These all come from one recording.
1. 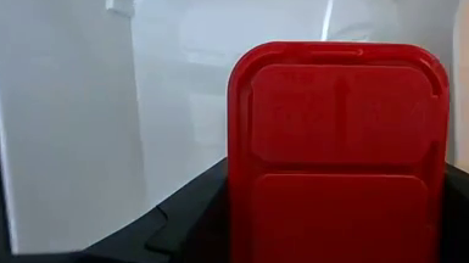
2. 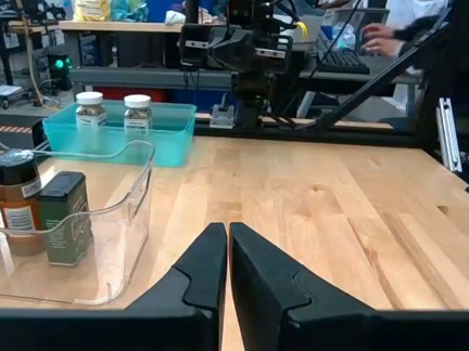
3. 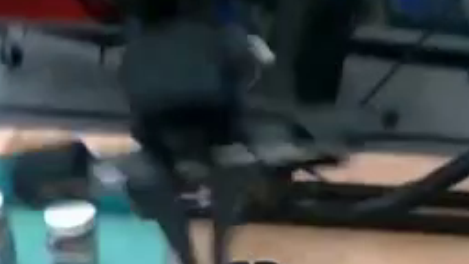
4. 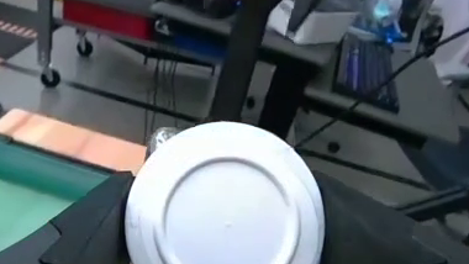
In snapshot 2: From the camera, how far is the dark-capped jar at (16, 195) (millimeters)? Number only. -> 331
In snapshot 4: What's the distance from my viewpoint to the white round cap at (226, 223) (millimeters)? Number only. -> 87
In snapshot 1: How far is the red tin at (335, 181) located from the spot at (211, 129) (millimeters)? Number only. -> 117
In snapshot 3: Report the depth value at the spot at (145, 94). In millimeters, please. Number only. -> 281
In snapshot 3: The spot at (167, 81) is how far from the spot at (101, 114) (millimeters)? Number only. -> 2347
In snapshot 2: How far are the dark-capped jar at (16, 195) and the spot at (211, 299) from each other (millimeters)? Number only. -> 345
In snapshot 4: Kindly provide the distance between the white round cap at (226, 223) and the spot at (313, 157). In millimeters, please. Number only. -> 2328
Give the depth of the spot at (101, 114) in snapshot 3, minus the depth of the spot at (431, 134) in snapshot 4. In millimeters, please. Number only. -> 1613
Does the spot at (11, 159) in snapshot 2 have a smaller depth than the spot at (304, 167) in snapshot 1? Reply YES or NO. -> NO.
